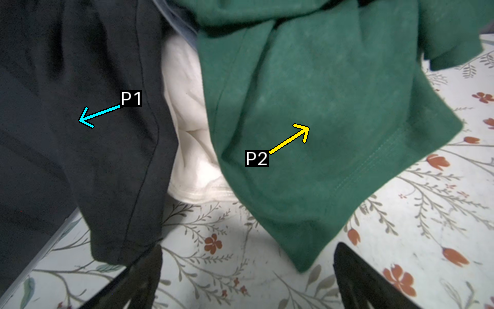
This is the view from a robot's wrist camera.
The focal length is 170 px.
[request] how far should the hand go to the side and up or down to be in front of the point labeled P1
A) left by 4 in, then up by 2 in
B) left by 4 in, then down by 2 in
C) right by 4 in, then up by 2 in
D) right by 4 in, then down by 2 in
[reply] A) left by 4 in, then up by 2 in
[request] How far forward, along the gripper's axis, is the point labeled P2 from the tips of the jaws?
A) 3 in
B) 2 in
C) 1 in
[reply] C) 1 in
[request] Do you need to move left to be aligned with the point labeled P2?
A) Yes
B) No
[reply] B) No
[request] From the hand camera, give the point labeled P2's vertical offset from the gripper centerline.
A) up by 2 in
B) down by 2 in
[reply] A) up by 2 in
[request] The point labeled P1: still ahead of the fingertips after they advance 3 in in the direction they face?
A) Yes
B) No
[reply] B) No
